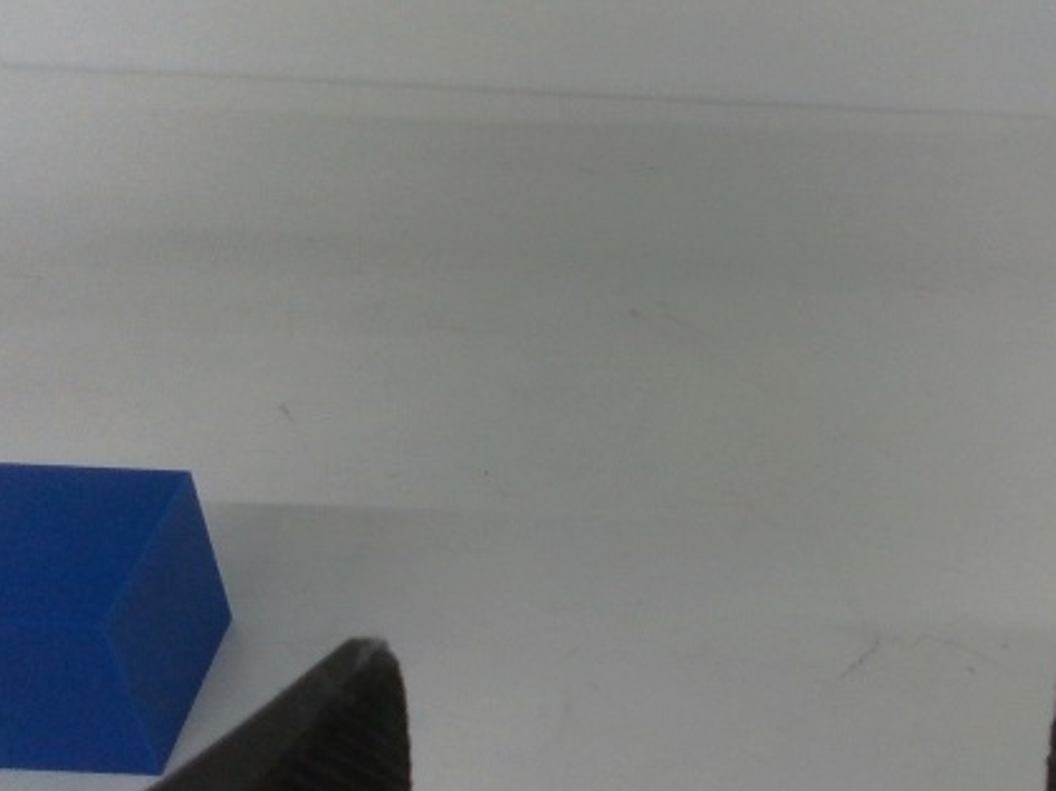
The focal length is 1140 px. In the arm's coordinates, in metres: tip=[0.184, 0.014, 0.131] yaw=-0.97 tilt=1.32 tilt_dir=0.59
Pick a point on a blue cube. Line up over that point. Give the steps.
Blue cube: at (49, 615)
Spot straight below the gripper: below the picture
Gap right in the picture ≈ -0.132 m
Gap up in the picture ≈ 0.092 m
Picture right, in the arm's axes = (cos(yaw), sin(yaw)) = (cos(-0.97), sin(-0.97)) = (0.565, -0.825)
Picture up, in the arm's axes = (-sin(yaw), cos(yaw)) = (0.825, 0.565)
Move = gap right * picture right + gap up * picture up = -0.132 * (0.565, -0.825) + 0.092 * (0.825, 0.565) = (0.001, 0.161) m
New position = tip + move = (0.184, 0.014) + (0.001, 0.161) = (0.185, 0.175) m
Distance to move = sqrt(0.001^2 + 0.161^2) = 0.161 m
Lined up already (within 0.02 m)? 0.161 >= 0.02, so no
